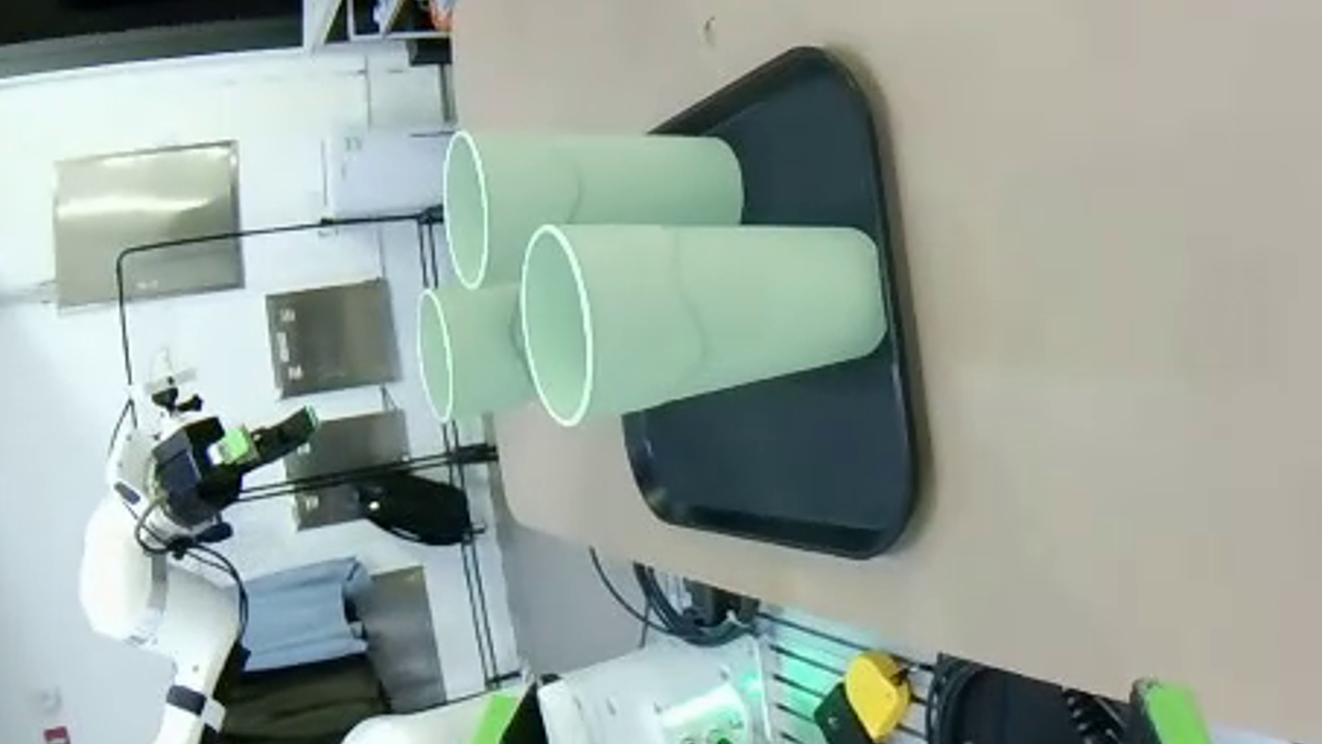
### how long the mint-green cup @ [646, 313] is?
I'd put the mint-green cup @ [646, 313] at 17.0 cm.

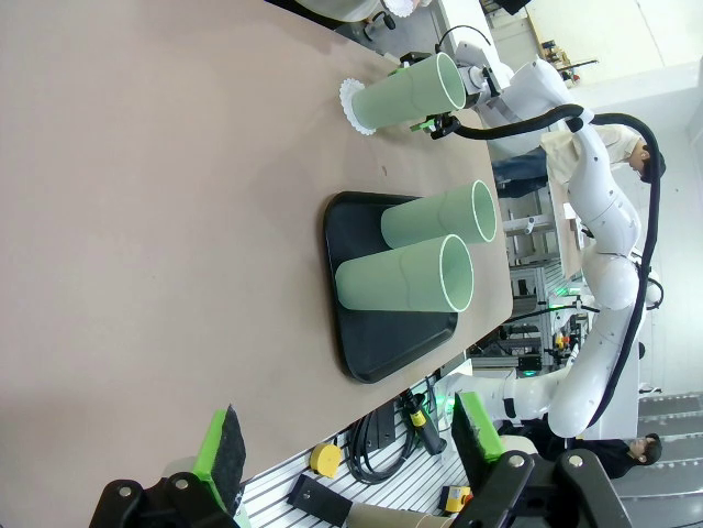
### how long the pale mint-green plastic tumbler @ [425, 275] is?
I'd put the pale mint-green plastic tumbler @ [425, 275] at 16.9 cm.

